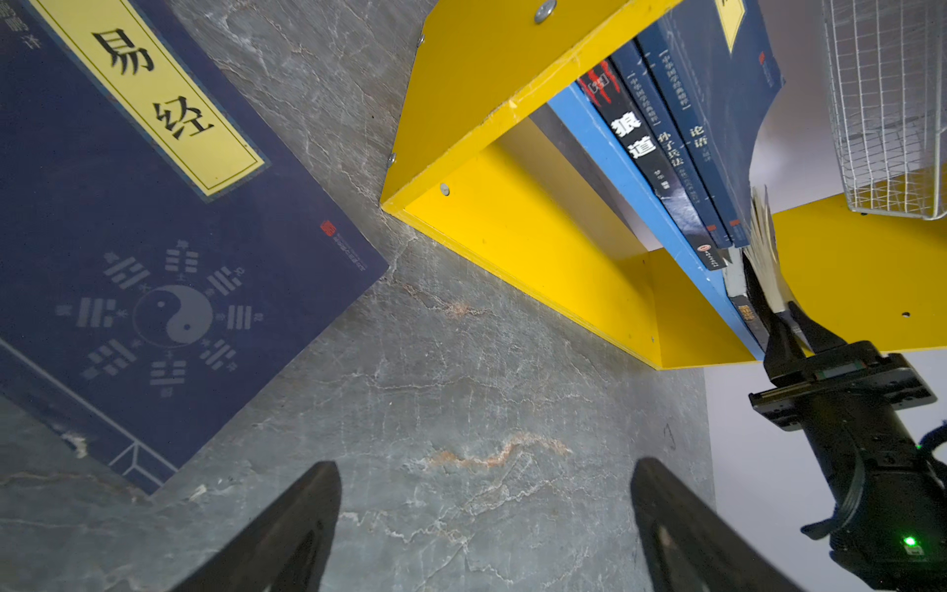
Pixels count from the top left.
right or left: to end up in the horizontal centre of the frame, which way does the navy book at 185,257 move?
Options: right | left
right
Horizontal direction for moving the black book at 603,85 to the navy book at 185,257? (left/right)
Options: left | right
left
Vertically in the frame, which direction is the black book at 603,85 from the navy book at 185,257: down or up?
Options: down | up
up
